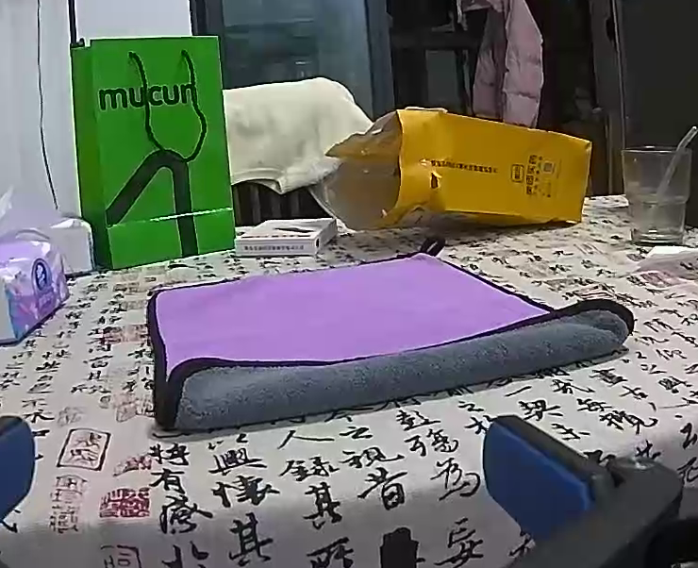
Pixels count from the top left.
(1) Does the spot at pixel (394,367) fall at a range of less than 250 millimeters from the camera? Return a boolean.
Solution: false
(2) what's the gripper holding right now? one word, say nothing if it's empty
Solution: Nothing
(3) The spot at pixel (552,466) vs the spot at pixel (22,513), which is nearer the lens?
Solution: That would be the spot at pixel (552,466).
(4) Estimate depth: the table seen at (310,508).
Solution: Depth: 284 millimeters.
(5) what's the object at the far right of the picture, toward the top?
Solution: It's a clear drinking glass with something thin sticking out of it.
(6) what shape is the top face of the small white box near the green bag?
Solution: It's rectangular.
